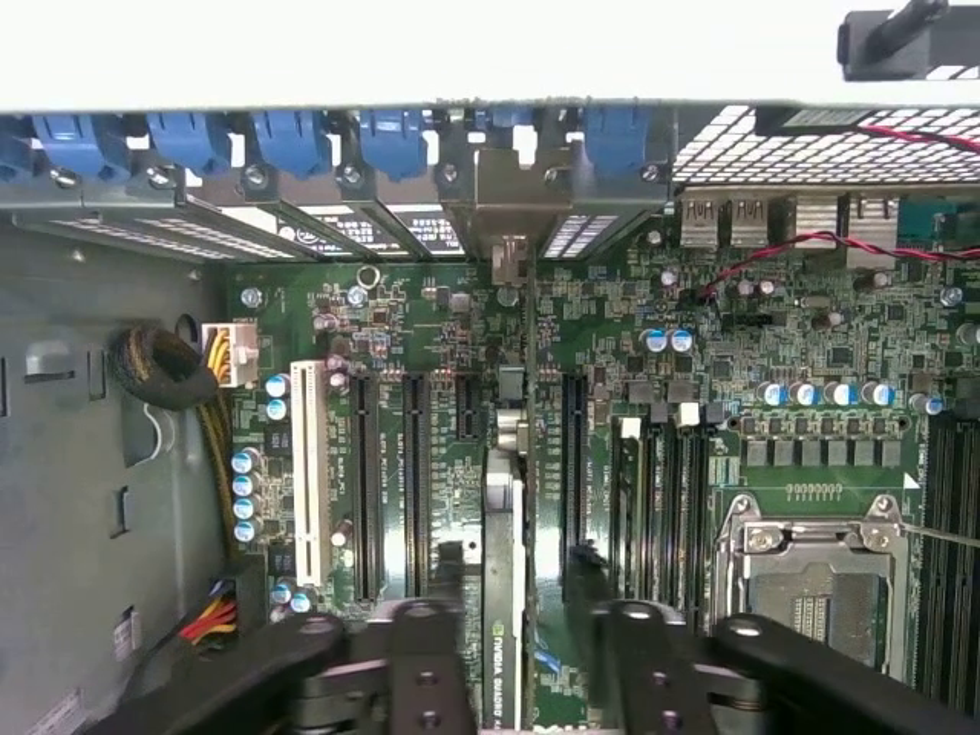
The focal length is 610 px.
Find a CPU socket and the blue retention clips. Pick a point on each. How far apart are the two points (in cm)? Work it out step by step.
CPU socket: pixel (804, 574), depth ≈ 23.5 cm
Blue retention clips: pixel (291, 141), depth ≈ 11.1 cm
Offset in the image plane ≈ 20.2 cm
Depth offset = 23.5 − 11.1 = 12.4 cm
Straight-line distance = √(offset in the image plane² + depth offset²) = √(20.2² + 12.4²) = 23.7 cm
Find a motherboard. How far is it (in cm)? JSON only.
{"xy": [735, 368], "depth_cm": 23.3}
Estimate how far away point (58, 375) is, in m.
0.16
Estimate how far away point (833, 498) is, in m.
0.23
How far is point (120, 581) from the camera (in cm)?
18.2
